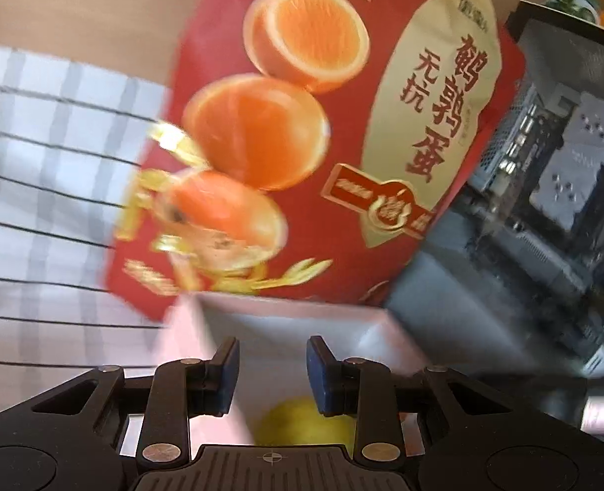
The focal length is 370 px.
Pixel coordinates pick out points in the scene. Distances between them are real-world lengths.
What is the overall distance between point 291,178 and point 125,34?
0.166 m

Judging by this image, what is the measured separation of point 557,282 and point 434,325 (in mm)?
138

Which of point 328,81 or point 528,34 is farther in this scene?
point 528,34

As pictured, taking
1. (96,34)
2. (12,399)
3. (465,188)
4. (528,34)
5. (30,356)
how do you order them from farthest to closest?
(465,188), (528,34), (96,34), (30,356), (12,399)

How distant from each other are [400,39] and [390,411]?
0.231 m

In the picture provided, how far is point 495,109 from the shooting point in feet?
0.948

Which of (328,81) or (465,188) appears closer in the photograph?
(328,81)

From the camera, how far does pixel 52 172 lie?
0.241 m

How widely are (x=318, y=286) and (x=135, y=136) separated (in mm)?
187

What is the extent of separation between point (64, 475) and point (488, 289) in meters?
0.412

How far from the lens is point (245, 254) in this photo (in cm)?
25.1

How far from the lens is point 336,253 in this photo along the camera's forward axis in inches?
10.87

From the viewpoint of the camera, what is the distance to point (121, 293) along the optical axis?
266 millimetres

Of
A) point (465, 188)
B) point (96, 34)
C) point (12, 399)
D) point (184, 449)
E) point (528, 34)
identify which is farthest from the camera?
point (465, 188)

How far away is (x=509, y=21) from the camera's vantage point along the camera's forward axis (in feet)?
0.969

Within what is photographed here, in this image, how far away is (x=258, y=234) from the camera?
24.8cm

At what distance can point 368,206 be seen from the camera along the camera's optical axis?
26.8cm

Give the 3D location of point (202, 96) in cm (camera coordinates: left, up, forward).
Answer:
(6.0, 9.2, 21.0)

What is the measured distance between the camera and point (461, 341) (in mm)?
325

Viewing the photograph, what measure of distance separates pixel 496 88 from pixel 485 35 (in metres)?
0.049

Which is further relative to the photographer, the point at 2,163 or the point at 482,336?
the point at 482,336

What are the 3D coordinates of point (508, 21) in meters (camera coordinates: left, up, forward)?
(-0.225, 0.236, 0.297)

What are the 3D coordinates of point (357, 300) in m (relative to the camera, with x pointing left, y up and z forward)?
(-0.049, -0.047, 0.317)
